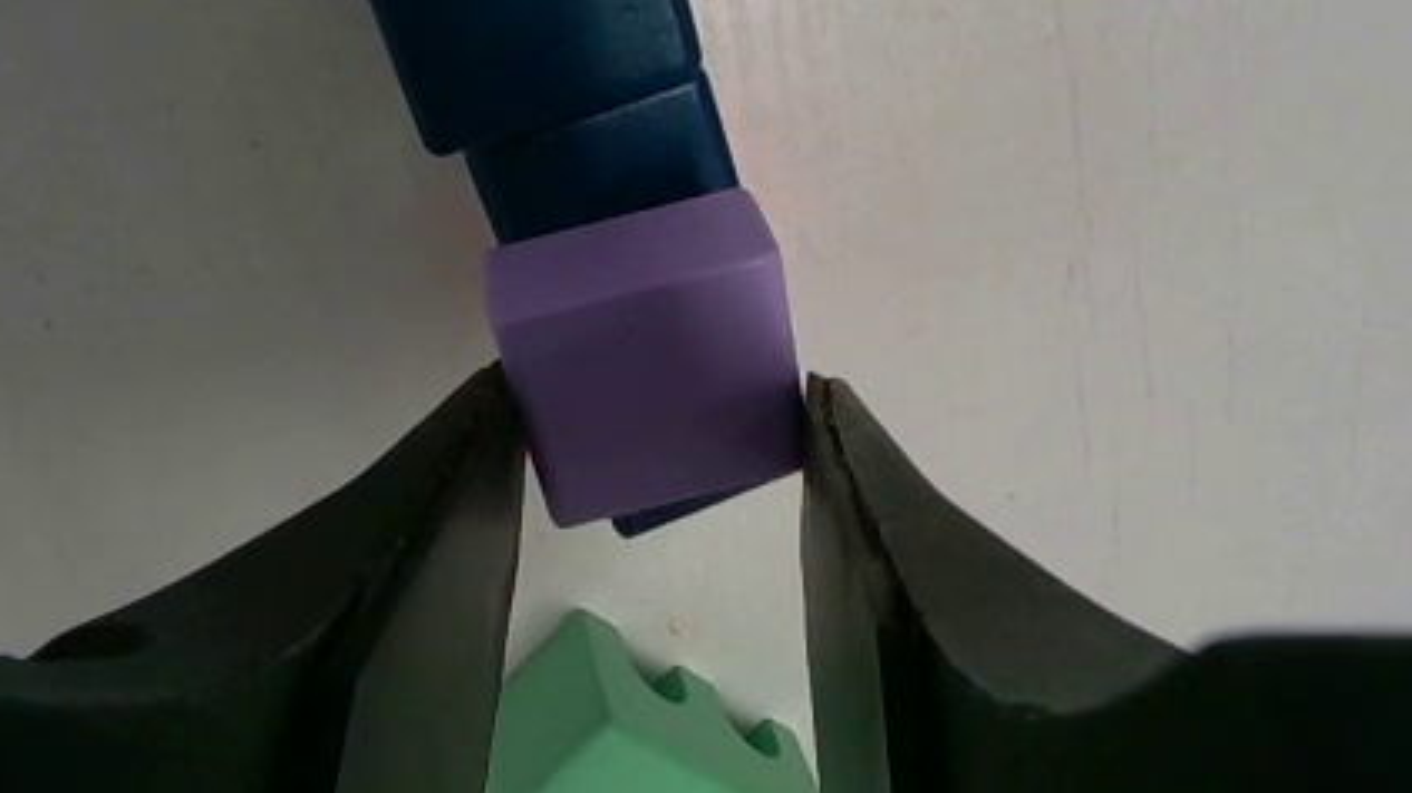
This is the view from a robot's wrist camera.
Q: Is the purple block @ column 640, row 322 more than 0.05 metres wide, edge to edge?
A: nope
Q: Hey, which is nearer the camera, the green block @ column 627, row 781 or the purple block @ column 640, row 322? Answer in a sentence.
A: The purple block is closest.
